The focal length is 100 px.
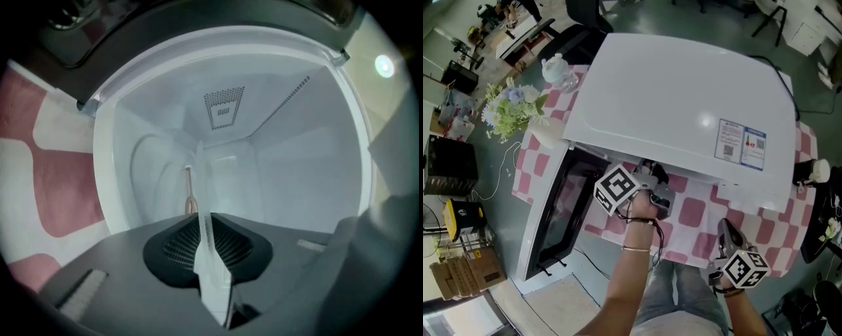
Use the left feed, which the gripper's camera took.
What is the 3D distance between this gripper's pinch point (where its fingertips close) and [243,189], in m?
0.220

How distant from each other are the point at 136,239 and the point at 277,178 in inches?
10.33

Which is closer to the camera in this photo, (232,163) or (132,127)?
(132,127)

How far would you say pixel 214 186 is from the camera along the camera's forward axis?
31.7 cm

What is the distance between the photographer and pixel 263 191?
10.96 inches

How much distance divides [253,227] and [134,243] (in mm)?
88

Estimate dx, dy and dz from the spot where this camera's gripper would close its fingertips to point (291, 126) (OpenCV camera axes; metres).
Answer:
(0.127, -0.117, 0.015)

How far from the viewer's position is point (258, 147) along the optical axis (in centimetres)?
27.1

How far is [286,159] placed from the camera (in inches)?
6.26

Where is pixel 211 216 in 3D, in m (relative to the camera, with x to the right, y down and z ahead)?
(0.004, 0.055, 0.101)

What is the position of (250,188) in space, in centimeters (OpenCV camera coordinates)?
(13.8, 7.1, 29.8)

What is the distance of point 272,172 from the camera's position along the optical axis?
22.2 cm

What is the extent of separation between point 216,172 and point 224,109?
0.685 feet

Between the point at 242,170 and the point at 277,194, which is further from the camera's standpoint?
the point at 242,170

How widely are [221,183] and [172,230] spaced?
25.8 cm

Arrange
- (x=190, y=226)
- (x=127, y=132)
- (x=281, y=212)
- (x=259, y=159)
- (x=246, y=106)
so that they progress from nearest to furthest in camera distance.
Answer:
(x=127, y=132)
(x=190, y=226)
(x=246, y=106)
(x=281, y=212)
(x=259, y=159)

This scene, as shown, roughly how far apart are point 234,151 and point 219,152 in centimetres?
5.0

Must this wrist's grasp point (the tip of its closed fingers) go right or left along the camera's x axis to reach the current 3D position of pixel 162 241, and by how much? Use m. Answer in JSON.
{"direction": "left", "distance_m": 0.038}

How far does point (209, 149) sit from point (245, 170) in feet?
0.456

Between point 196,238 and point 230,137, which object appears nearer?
point 196,238

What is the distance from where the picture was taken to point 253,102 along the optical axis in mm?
127

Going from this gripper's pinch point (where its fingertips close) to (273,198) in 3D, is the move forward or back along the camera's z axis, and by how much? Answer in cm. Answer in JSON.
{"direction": "forward", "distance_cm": 11.4}

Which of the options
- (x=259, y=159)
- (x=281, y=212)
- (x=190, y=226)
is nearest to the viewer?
(x=190, y=226)

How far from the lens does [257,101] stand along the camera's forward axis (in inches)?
4.88

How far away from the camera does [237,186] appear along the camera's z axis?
306 mm

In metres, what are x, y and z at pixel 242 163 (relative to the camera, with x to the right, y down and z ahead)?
(0.113, -0.007, 0.312)

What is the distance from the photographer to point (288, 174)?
0.160 metres
